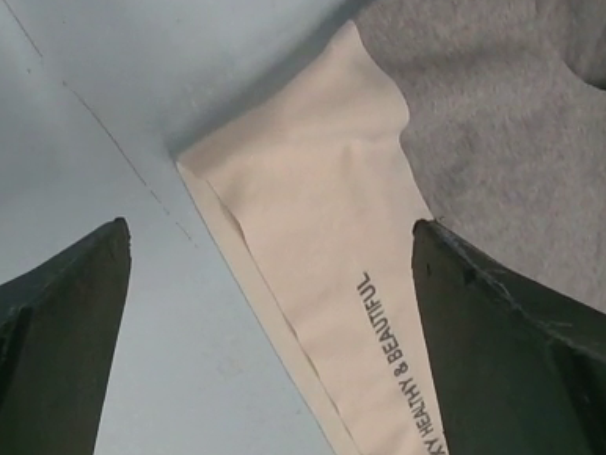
<question>Operator check: the grey cloth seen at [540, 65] left or right of TCP?</question>
<answer>right</answer>
<question>Compute the distance along the gripper's forward axis from the finger tips to the grey cloth. I need it in millimetres. Just the number.</question>
<answer>117</answer>
